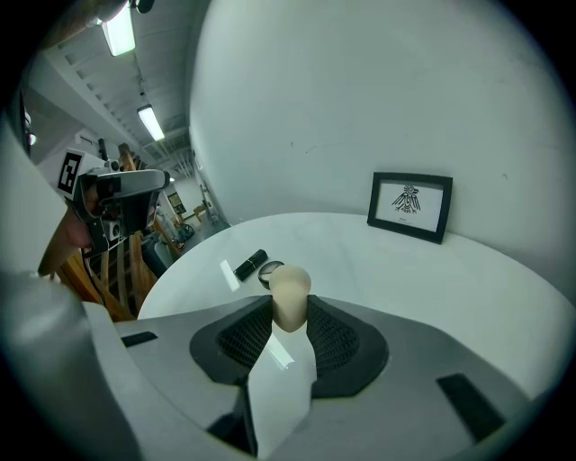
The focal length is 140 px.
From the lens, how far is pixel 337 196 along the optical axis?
36.0 centimetres

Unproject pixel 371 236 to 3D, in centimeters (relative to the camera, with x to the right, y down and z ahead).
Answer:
(16.6, 1.2, 24.2)

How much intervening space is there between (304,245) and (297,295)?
0.184m

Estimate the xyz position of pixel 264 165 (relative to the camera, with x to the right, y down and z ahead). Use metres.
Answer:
(-0.104, -0.299, 0.584)

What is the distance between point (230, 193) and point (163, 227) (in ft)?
6.496

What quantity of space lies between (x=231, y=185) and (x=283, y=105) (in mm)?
956

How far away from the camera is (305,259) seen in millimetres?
242

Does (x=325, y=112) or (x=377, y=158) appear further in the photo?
(x=325, y=112)

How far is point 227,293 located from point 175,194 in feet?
16.189

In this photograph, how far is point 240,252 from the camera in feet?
1.079

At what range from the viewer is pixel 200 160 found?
2134 mm

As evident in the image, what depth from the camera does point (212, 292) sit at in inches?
9.06

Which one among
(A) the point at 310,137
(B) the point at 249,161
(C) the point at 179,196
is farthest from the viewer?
(C) the point at 179,196

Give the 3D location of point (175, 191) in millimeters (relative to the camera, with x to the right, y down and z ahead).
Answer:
(-3501, -1232, 3511)

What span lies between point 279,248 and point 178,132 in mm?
3530

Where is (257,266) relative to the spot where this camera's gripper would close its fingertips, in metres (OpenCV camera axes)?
(-0.050, 0.019, 0.153)

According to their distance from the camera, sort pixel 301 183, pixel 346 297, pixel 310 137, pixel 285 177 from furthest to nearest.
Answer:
pixel 285 177 > pixel 301 183 > pixel 310 137 > pixel 346 297

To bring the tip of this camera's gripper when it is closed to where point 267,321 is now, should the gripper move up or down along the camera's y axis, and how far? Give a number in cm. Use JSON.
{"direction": "down", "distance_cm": 1.9}

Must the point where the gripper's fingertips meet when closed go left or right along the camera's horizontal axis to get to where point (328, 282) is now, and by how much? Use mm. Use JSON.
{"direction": "right", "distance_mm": 68}

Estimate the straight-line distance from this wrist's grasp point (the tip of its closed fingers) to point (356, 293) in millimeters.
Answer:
114

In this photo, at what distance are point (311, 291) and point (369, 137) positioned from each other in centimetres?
30.9

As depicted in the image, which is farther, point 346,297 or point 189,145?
point 189,145

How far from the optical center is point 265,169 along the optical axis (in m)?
0.595

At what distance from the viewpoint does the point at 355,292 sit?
159 mm

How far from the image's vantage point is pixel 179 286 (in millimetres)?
268

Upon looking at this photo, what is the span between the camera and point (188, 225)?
3.223 meters

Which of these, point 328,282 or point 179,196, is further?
point 179,196
